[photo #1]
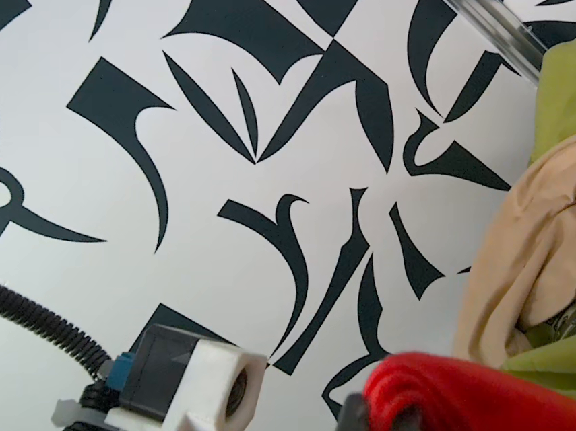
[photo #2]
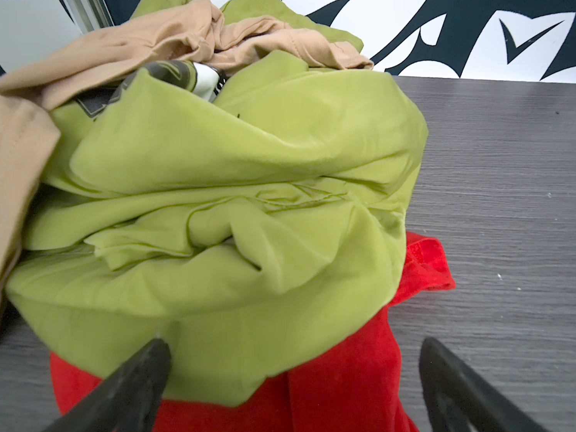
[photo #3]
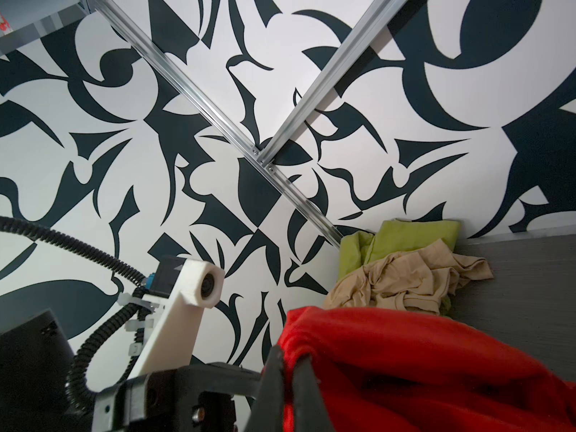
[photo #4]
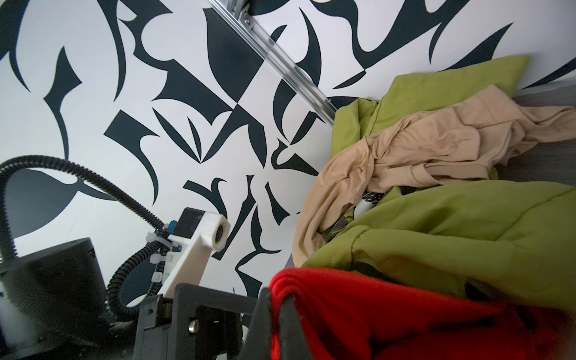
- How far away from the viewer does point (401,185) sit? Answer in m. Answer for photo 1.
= 0.540
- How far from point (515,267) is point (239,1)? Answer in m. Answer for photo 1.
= 0.378
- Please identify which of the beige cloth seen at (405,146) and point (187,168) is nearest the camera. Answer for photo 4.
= beige cloth seen at (405,146)
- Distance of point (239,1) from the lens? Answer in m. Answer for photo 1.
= 0.488
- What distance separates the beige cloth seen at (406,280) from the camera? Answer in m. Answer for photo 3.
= 0.450
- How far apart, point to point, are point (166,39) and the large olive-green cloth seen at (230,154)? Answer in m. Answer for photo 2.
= 0.147
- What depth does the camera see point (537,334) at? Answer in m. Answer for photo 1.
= 0.313
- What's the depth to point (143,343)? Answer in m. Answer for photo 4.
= 0.124
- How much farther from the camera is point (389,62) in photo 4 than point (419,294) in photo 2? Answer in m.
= 0.194
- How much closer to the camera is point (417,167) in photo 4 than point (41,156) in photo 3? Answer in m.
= 0.261
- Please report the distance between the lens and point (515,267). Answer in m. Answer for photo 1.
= 0.342
